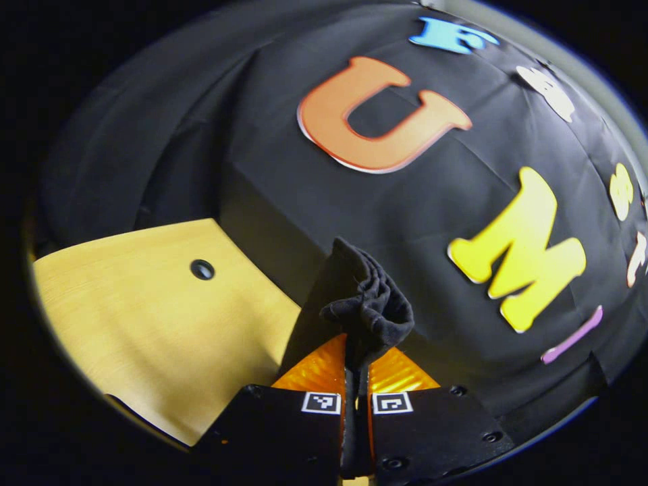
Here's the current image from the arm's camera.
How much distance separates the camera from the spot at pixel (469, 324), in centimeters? 41.3
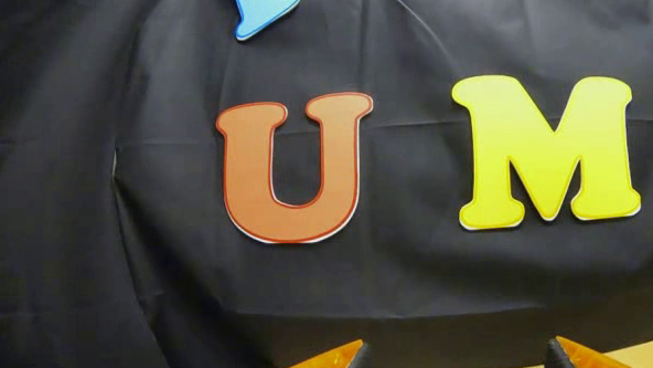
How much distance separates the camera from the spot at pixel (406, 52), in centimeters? 56.4
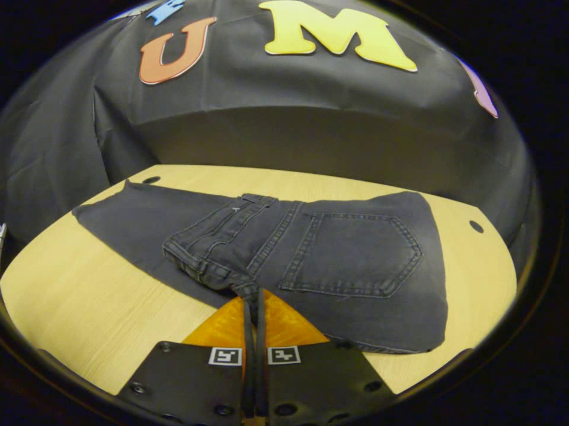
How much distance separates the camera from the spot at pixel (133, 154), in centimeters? 57.1
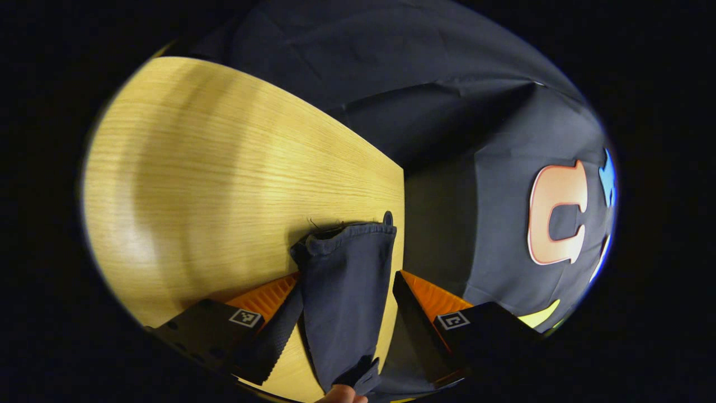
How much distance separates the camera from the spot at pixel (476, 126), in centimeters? 34.2
